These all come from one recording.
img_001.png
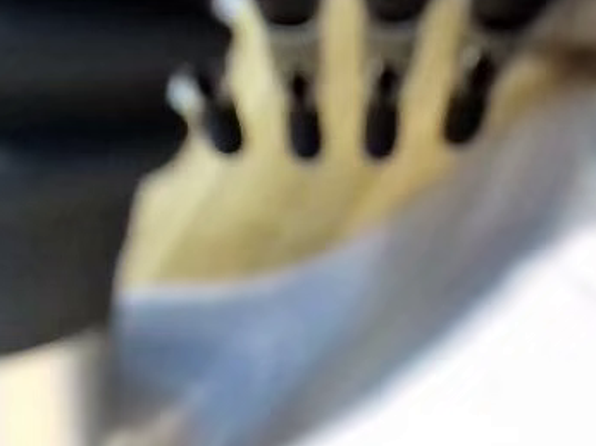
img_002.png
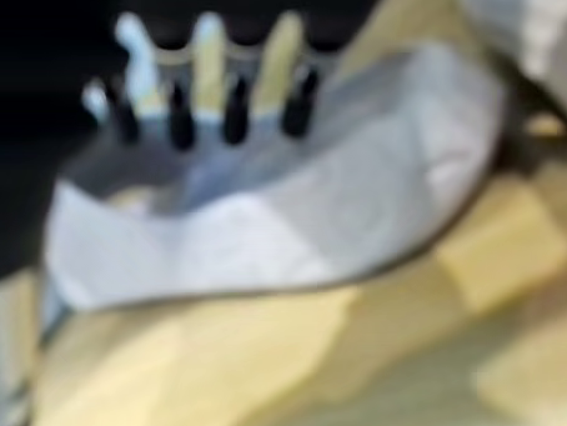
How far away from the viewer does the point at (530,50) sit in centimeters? Around 11.6 centimetres.
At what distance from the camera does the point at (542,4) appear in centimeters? Around 10.5 centimetres.
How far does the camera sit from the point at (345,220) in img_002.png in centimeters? Around 13.1 centimetres.
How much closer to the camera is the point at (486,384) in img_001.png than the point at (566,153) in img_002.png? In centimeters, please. 2.6 centimetres.
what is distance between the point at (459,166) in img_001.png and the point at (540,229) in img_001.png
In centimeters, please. Around 3.8 centimetres.
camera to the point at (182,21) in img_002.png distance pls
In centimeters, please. Around 7.1 centimetres.
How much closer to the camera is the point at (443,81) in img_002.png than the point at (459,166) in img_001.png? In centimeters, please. 2.2 centimetres.
